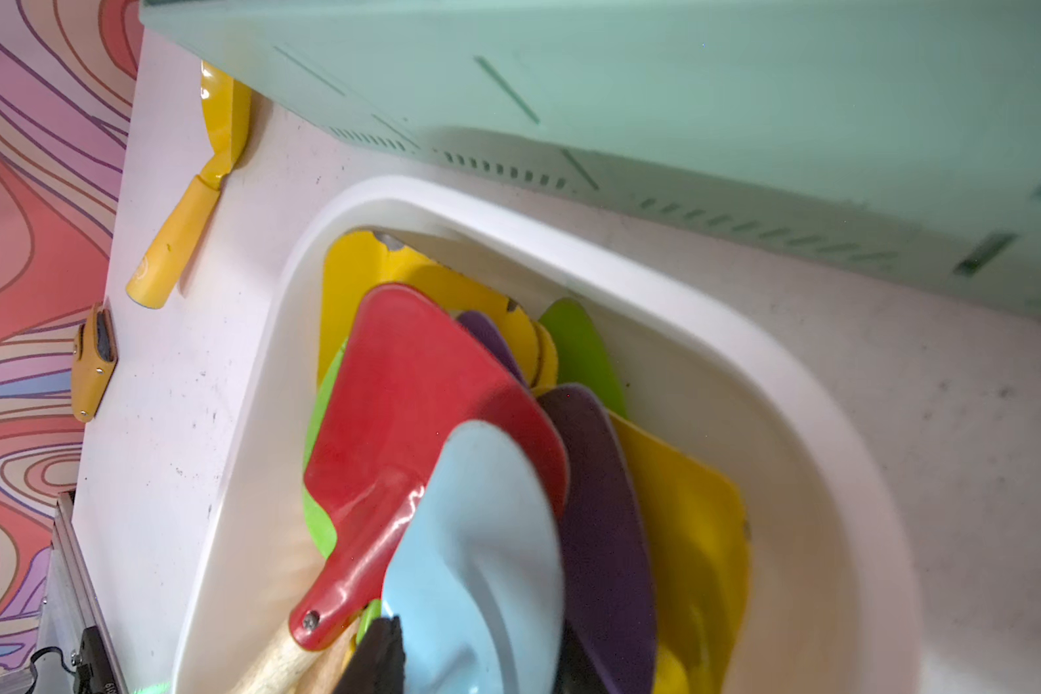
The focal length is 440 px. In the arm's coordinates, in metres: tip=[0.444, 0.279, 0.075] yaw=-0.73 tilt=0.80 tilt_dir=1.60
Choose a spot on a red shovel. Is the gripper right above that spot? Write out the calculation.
Red shovel: at (422, 381)
Where the gripper would land: (589, 573)
Offset right in the picture ≈ -0.019 m
Offset up in the picture ≈ 0.054 m
Picture right, in the arm's axes = (cos(yaw), sin(yaw)) = (cos(-0.73), sin(-0.73)) = (0.745, -0.667)
Picture up, in the arm's axes = (-sin(yaw), cos(yaw)) = (0.667, 0.745)
Move = offset right × picture right + offset up × picture up = -0.019 × (0.745, -0.667) + 0.054 × (0.667, 0.745) = (0.022, 0.053) m
Goal = tip + move = (0.444, 0.279) + (0.022, 0.053) = (0.466, 0.332) m
Distance to move = √(0.022² + 0.053²) = 0.057 m
Lined up (within 0.02 m)? 0.057 ≥ 0.02, so no
